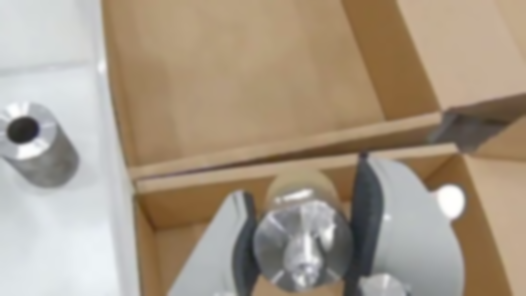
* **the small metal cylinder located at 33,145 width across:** 37 mm
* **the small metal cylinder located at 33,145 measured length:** 58 mm
